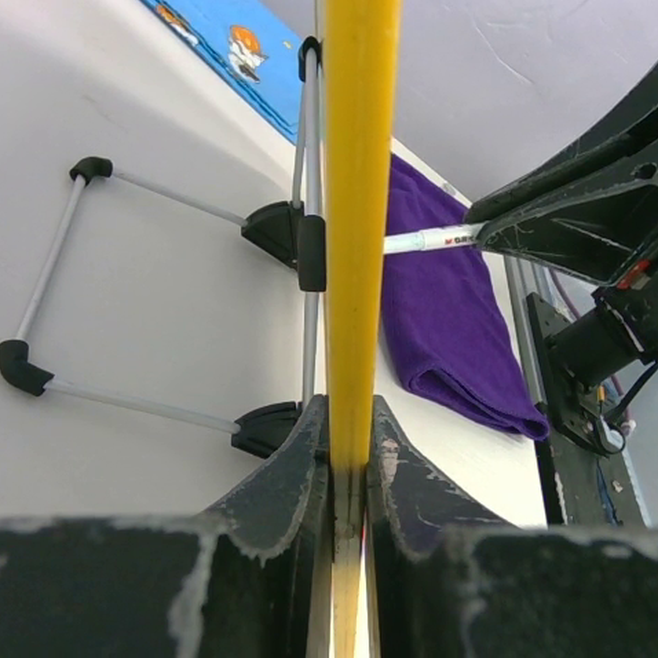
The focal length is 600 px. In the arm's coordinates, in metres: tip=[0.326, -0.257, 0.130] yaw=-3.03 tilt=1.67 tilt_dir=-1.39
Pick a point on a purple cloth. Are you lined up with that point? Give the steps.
Purple cloth: pixel (448, 335)
Going straight down, the gripper lands at: (155, 582)
Gap right in the picture ≈ 0.171 m
Gap up in the picture ≈ 0.226 m
Picture right, in the arm's axes = (cos(yaw), sin(yaw)) = (cos(-3.03), sin(-3.03)) = (-0.994, -0.111)
Picture up, in the arm's axes = (-sin(yaw), cos(yaw)) = (0.111, -0.994)
Move = gap right × picture right + gap up × picture up = 0.171 × (-0.994, -0.111) + 0.226 × (0.111, -0.994) = (-0.145, -0.244) m
Goal = tip + move = (0.326, -0.257) + (-0.145, -0.244) = (0.181, -0.501) m
Length of the move = √((-0.145)² + (-0.244)²) = 0.284 m
Lined up (within 0.02 m)? 0.284 ≥ 0.02, so no
